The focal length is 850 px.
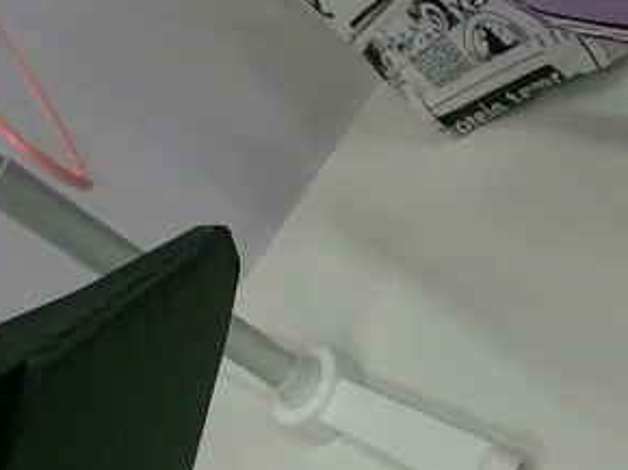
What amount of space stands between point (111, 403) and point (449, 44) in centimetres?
48.2

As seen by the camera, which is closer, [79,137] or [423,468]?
[423,468]

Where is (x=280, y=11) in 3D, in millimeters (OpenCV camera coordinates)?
(-28, -190, 721)

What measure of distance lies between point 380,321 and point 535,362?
0.141 metres

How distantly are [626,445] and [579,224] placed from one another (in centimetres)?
13.9

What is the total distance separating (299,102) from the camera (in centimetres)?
75.0

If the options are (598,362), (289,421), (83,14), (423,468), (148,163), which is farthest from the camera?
(148,163)

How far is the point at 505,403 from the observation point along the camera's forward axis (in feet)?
1.512

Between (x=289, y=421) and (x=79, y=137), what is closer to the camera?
(x=289, y=421)

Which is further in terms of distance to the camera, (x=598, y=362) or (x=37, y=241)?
(x=37, y=241)

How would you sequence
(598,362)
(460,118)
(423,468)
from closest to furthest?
(598,362)
(423,468)
(460,118)

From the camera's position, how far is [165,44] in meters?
0.688

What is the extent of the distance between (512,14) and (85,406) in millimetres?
464

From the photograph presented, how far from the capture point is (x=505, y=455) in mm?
420

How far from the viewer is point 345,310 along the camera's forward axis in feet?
2.012

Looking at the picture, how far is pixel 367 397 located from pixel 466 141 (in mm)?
200

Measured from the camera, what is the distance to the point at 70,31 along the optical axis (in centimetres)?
65.6

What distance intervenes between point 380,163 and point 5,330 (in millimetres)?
581

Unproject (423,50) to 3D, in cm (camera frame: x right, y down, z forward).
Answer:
(7.4, -12.6, 56.8)

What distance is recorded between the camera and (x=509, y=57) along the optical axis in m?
0.539

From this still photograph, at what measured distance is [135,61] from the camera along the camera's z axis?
0.682 meters

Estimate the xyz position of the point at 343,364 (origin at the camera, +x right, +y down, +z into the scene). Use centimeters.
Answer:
(2.0, 8.2, 56.0)

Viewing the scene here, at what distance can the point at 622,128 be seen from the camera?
19.36 inches
